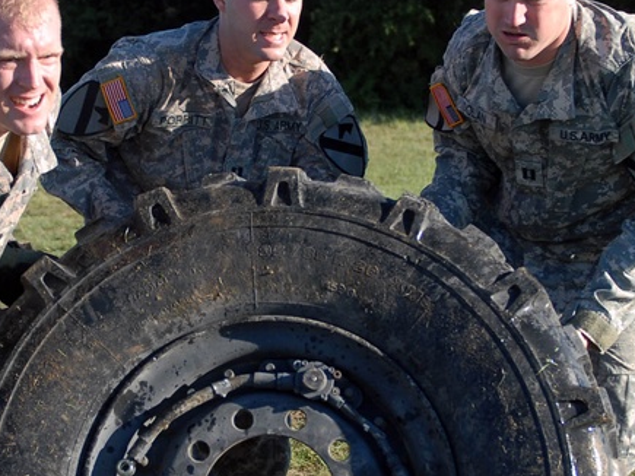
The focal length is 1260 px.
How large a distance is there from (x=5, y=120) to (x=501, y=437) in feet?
4.54

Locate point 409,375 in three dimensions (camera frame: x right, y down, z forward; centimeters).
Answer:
(21, 31, 285)

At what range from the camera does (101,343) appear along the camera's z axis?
285cm

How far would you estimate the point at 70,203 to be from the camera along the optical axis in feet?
12.8

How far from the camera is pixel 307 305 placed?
9.42 ft

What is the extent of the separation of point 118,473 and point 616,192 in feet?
6.13

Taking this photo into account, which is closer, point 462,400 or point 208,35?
point 462,400

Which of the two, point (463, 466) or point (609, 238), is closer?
point (463, 466)

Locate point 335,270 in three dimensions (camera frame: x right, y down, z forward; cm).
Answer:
(4, 7, 286)

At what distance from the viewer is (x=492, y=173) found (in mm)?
4203

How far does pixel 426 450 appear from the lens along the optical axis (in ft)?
9.28

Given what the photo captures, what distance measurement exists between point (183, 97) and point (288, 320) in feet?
4.45

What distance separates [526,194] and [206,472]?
1.61 meters

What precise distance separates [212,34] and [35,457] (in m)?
1.75

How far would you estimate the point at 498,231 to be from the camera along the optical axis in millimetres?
4136

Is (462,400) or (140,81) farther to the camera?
(140,81)

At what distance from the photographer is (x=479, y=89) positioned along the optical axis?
3.91 meters

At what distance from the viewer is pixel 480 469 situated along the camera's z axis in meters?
2.74

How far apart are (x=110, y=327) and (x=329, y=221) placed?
56cm

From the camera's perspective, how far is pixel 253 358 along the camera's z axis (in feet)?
9.55

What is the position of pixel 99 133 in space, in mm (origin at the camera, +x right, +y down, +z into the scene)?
(-686, -329, 3957)
